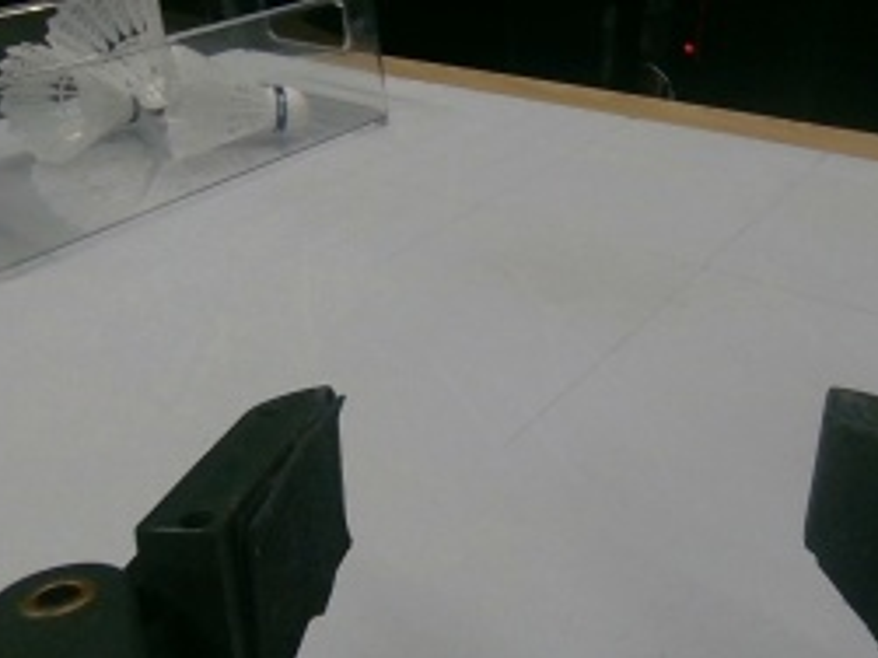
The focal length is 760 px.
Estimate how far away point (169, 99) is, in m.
0.358
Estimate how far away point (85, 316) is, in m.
0.303
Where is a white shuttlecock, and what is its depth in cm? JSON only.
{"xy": [61, 106], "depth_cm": 31.9}
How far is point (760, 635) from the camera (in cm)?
17.5
